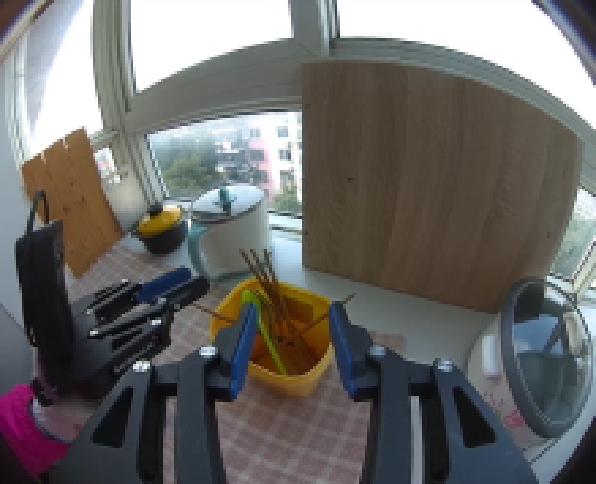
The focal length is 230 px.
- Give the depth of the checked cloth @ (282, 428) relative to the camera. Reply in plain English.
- About 0.253 m.
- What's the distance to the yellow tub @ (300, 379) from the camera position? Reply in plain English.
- Maybe 0.194 m.
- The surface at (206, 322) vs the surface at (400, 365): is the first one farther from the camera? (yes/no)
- Yes
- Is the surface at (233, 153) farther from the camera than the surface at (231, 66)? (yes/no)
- Yes
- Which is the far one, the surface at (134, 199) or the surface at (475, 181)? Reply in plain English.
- The surface at (134, 199), I'd say.
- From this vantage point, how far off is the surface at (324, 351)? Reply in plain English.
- 0.318 m.
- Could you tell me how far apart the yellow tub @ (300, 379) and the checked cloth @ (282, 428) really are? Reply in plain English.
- The distance is about 0.147 m.
